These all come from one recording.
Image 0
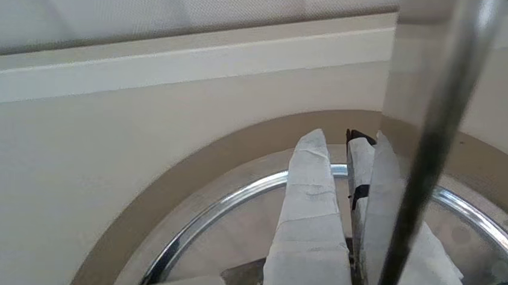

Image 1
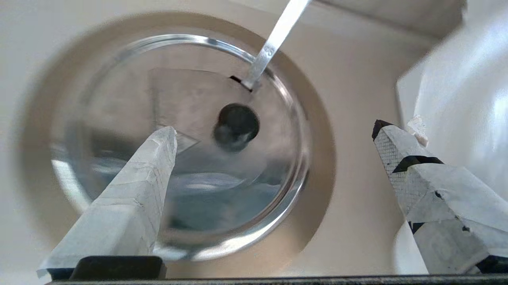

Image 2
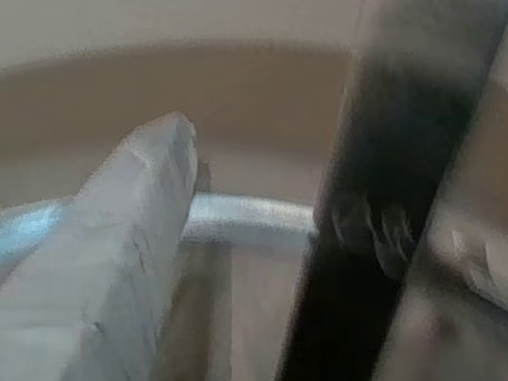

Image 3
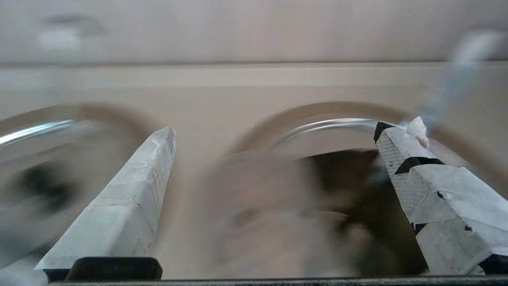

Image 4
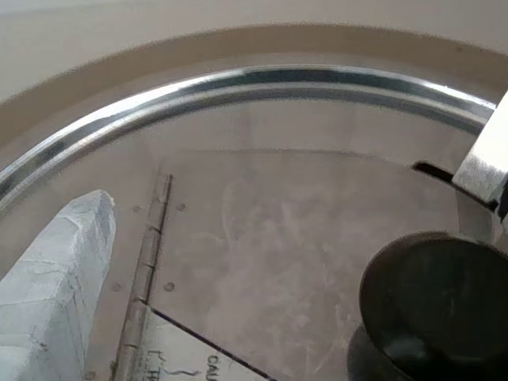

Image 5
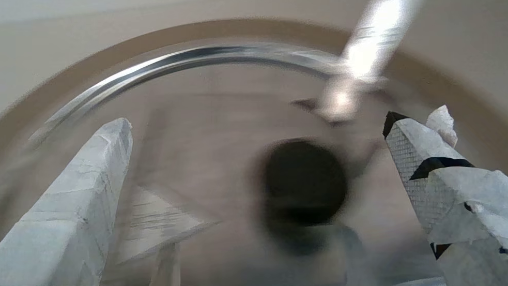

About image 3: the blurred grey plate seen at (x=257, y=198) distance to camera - 10.0 inches
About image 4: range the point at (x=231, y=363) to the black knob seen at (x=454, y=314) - 2.2 inches
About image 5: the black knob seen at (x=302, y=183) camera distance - 5.4 inches
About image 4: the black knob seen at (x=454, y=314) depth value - 4.3 inches
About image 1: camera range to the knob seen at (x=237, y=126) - 10.1 inches
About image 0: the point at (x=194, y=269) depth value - 8.3 inches
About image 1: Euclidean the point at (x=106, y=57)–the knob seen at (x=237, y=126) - 6.1 inches
